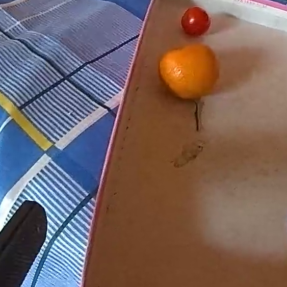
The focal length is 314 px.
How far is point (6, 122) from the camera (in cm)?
18.8
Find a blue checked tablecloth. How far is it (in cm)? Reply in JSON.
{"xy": [6, 44], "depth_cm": 23.4}
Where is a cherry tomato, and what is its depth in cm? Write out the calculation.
Pixel: (195, 21)
Edges: (184, 33), (206, 11)
Span in the image = √((206 − 184)² + (33 − 11)²) = 31 px
Physical span ≈ 2.8 cm
Distance from the camera = focal length × physical span ÷ span in the image = 314 × 2.8 ÷ 31 = 28.4 cm
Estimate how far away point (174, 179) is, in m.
0.18
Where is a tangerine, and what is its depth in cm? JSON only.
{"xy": [188, 70], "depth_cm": 20.1}
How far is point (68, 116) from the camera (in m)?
0.20
